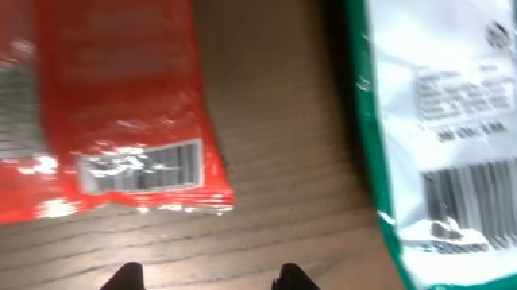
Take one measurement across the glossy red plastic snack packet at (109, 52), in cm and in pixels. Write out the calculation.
True size ~ 5.0 cm
Opposite edges: (41, 61), (195, 41)
Apparent size = sqrt((195 - 41)**2 + (61 - 41)**2) = 155 px
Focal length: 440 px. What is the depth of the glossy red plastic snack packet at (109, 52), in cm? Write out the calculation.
Distance = focal length * true size / apparent size = 440 * 5.0 / 155 = 14.2 cm
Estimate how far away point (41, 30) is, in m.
0.133
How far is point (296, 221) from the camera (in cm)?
19.3
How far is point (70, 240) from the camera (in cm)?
17.6
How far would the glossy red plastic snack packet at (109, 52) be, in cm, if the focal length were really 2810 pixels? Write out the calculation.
Distance = focal length * true size / apparent size = 2810 * 5.0 / 155 = 90.6 cm
